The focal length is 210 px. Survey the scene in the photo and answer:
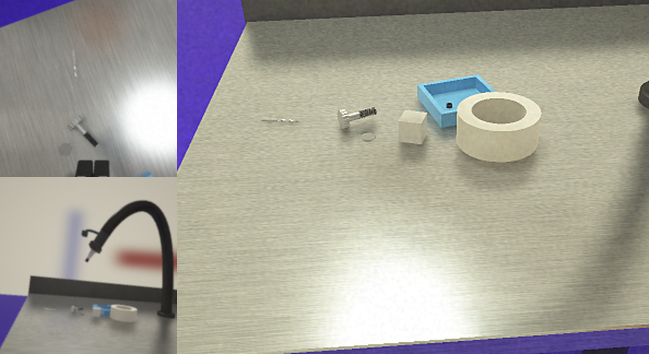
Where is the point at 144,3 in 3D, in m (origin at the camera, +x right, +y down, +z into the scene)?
(0.107, -0.160, 0.387)

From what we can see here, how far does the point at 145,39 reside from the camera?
0.374m

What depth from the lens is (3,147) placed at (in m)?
0.374

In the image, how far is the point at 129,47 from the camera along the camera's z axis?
37.6 cm

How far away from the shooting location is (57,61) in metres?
0.389

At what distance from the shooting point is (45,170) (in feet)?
1.173

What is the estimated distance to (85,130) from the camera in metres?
0.342

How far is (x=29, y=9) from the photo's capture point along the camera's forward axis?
3.840ft

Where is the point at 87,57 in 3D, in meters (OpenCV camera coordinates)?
(-0.001, -0.058, 0.383)

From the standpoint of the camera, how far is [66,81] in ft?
1.247

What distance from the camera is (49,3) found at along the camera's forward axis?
3.810 feet

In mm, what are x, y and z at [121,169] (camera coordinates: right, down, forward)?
(57, 136, 341)
